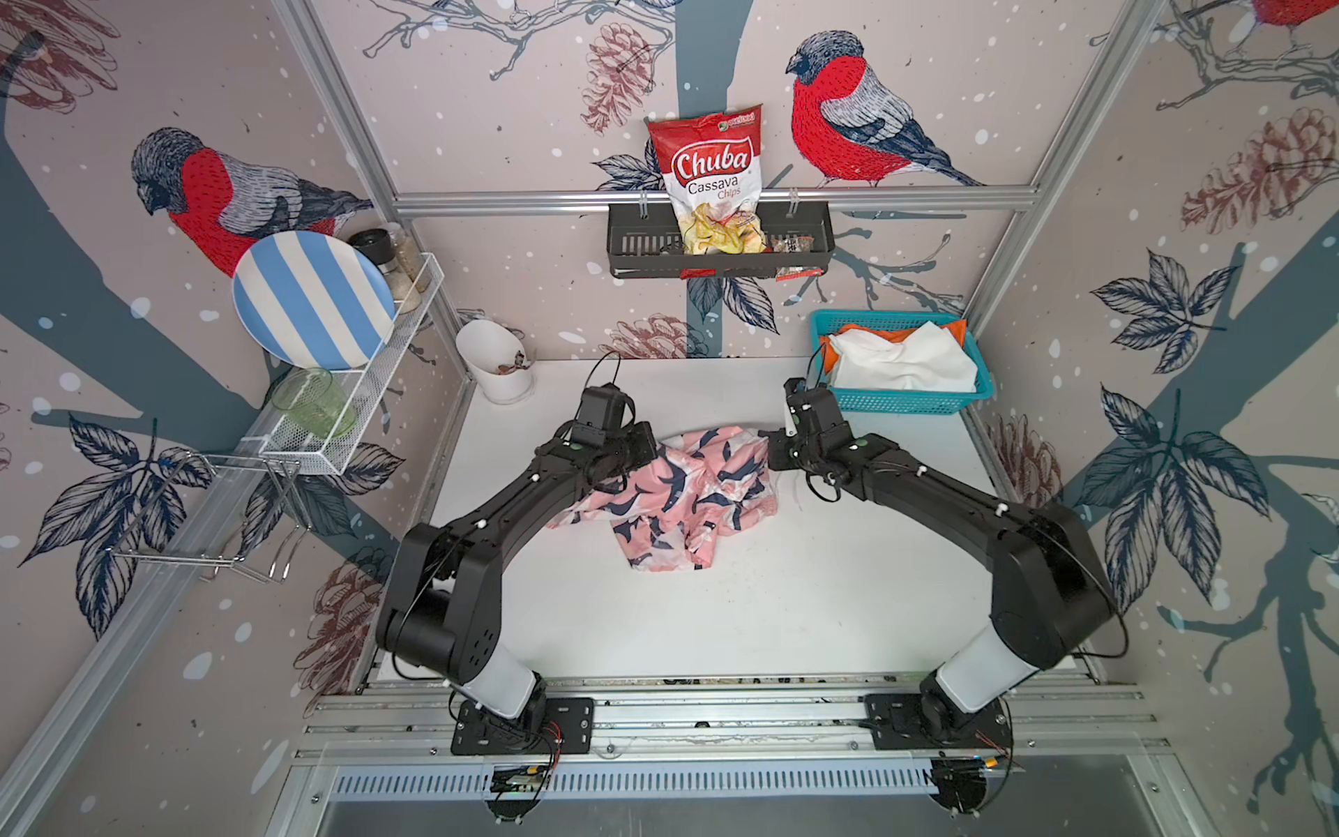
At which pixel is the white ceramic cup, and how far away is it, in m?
(496, 356), 1.098 m
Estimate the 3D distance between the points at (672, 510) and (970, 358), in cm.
71.1
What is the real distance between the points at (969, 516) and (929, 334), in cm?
71.3
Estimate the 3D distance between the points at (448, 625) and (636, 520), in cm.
52.1
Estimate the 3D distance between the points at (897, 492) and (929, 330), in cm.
67.5
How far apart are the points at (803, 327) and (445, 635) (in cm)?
100.5
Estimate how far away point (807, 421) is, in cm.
70.7
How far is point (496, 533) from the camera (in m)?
0.49
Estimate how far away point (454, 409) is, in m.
1.22
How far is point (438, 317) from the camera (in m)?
1.14
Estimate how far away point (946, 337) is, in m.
1.12
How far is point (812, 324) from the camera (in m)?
1.19
